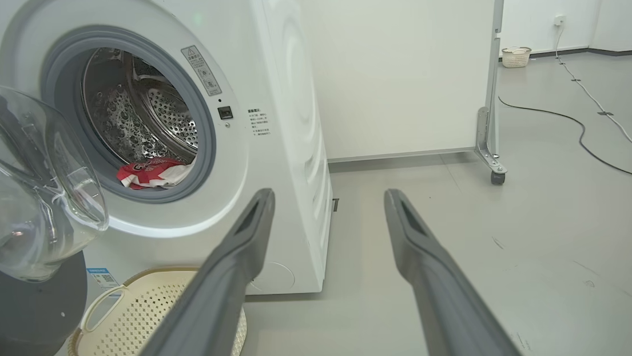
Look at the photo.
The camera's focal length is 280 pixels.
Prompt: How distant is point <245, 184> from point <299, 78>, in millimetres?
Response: 279 mm.

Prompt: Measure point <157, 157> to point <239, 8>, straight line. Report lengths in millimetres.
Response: 424 mm.

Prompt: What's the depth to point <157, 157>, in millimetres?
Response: 663 mm.

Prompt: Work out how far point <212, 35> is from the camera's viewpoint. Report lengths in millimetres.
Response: 401 mm.

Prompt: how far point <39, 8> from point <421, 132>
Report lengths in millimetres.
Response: 995 mm.

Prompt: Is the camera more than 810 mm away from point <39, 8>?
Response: Nope.

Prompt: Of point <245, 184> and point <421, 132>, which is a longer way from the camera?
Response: Point <421, 132>.

